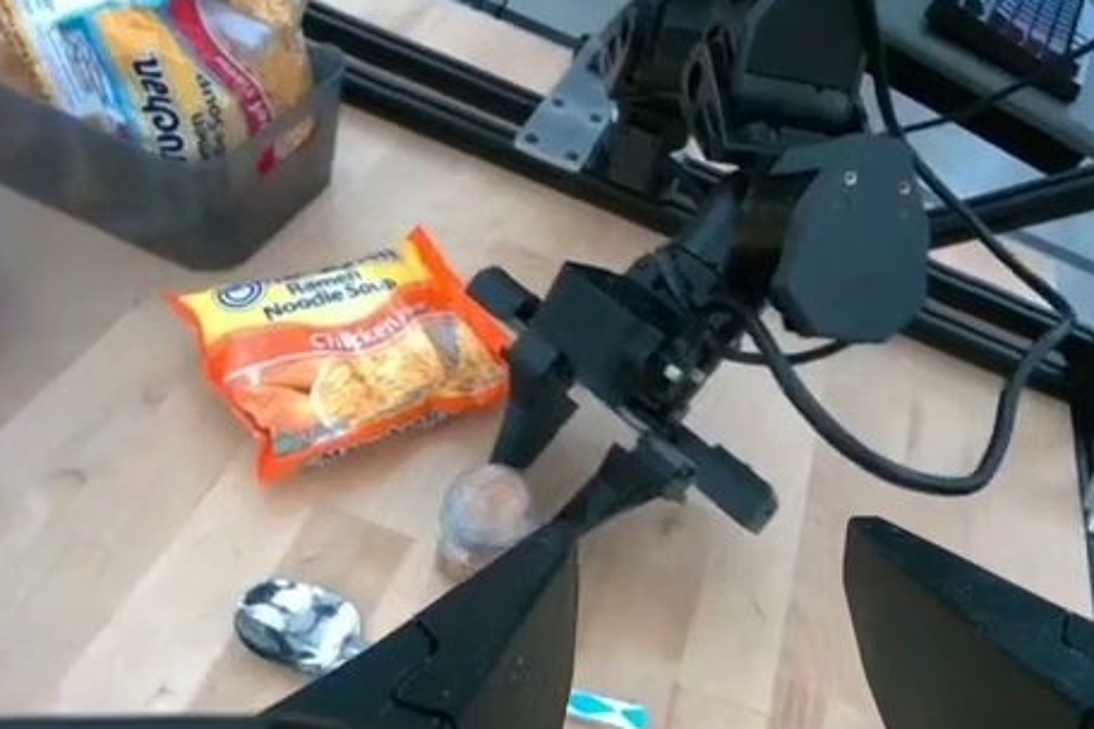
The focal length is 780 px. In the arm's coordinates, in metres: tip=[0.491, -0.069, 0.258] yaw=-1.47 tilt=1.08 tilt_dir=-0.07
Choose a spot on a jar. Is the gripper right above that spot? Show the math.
Jar: at (490, 509)
Spot straight below the gripper: below the image
Error right in the image ≈ -0.014 m
Error up in the image ≈ 0.122 m
Image right, in the arm's axes = (cos(yaw), sin(yaw)) = (cos(-1.47), sin(-1.47)) = (0.101, -0.995)
Image up, in the arm's axes = (-sin(yaw), cos(yaw)) = (0.995, 0.101)
Move = error right × image right + error up × image up = -0.014 × (0.101, -0.995) + 0.122 × (0.995, 0.101) = (0.120, 0.026) m
Goal = tip + move = (0.491, -0.069) + (0.120, 0.026) = (0.611, -0.043) m
Distance to move = √(0.120² + 0.026²) = 0.123 m
Lined up (within 0.02 m)? 0.123 ≥ 0.02, so no
